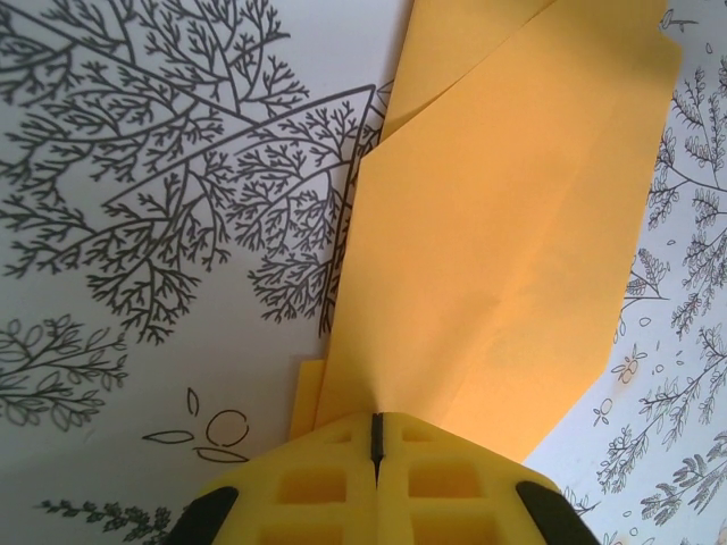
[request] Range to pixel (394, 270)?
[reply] Close to 0.090 m.
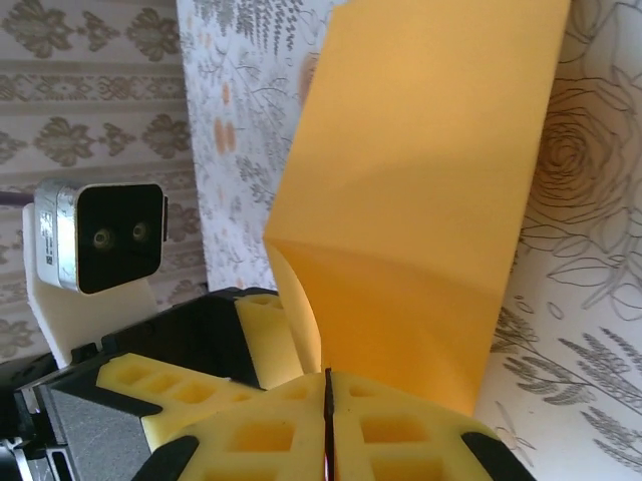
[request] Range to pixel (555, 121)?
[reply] Close to 0.107 m.
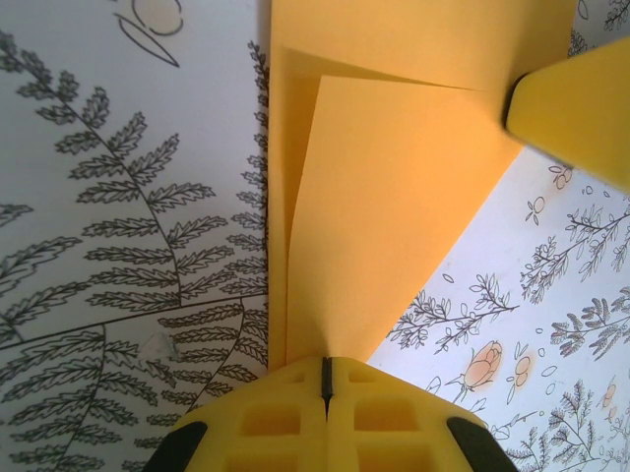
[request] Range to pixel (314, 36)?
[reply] Close to 0.072 m.
